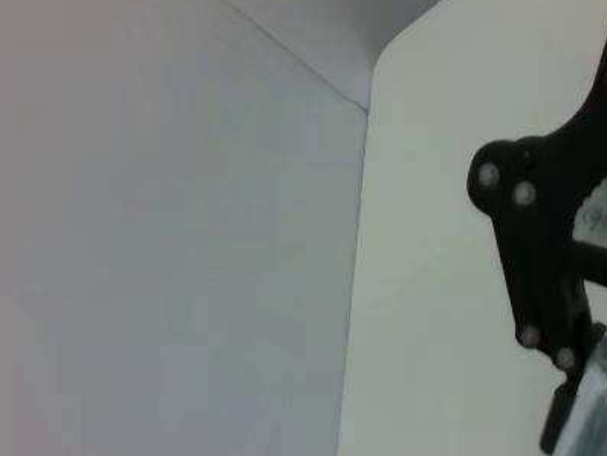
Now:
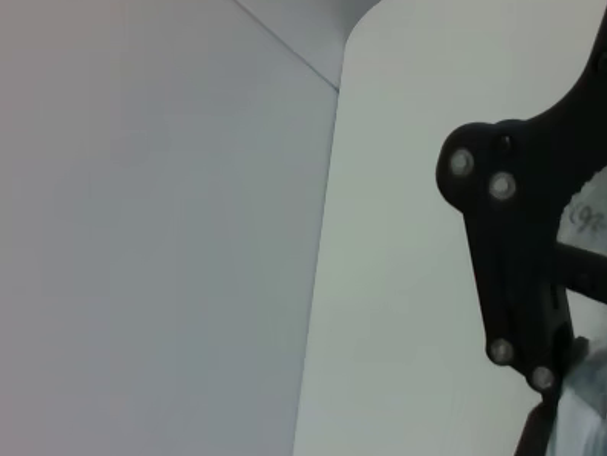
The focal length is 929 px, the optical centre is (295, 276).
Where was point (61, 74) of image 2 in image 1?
[114, 109]
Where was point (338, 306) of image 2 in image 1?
[378, 317]
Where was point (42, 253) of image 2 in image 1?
[103, 274]
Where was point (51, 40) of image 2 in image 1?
[103, 78]
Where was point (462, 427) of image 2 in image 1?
[501, 423]
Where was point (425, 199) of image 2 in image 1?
[457, 212]
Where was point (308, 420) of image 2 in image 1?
[353, 424]
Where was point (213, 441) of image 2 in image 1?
[266, 446]
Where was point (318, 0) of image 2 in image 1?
[346, 29]
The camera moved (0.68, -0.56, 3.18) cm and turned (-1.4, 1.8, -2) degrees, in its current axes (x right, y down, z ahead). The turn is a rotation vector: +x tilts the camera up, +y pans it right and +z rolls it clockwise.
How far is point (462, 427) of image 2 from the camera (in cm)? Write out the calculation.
In image 1: (501, 423)
Lens distortion: small
Without the rotation = (501, 423) rotated by (1.4, -1.8, 2) degrees = (465, 405)
Shift in y = 405 - 427 = -22 px
Pixels from centre = 405 - 276 = 129 px
Depth = (focal length * move down - pixels from centre * move ahead) / shift = (929 * (-0.56) - 129 * 3.18) / (-22) = (-520.24 - 410.22) / (-22) = -930.46 / (-22) = 42.3 cm
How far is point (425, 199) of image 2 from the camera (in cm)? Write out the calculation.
In image 1: (457, 212)
Lens distortion: small
Without the rotation = (457, 212) rotated by (1.4, -1.8, 2) degrees = (430, 195)
Shift in x = 430 - 425 = 5 px, too small to triangulate
Depth ~ 53.3 cm
